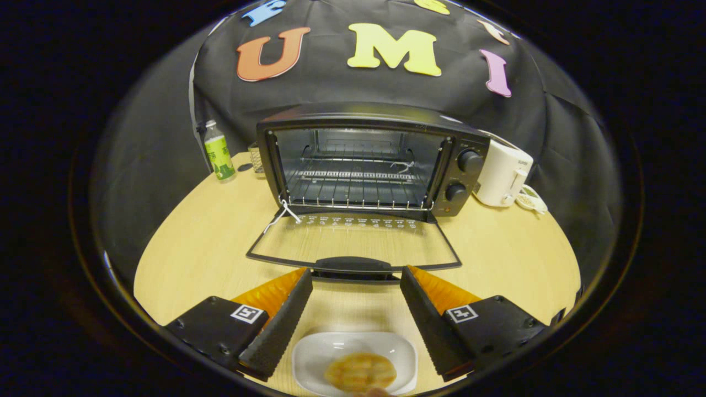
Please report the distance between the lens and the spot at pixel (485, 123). 52.3 centimetres.
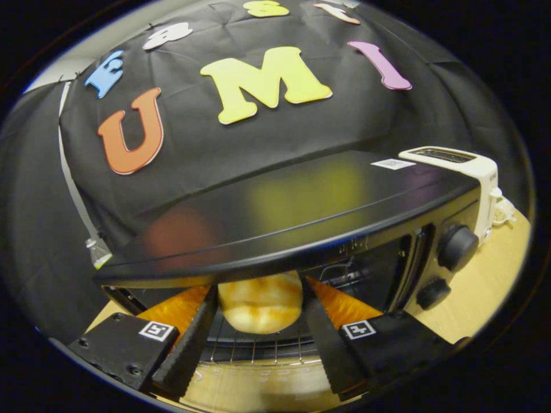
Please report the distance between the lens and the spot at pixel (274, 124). 44.6 centimetres.
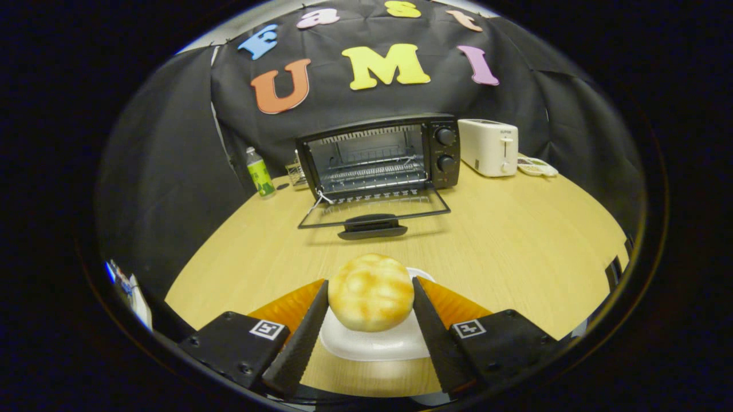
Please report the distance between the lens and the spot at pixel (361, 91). 60.5 centimetres.
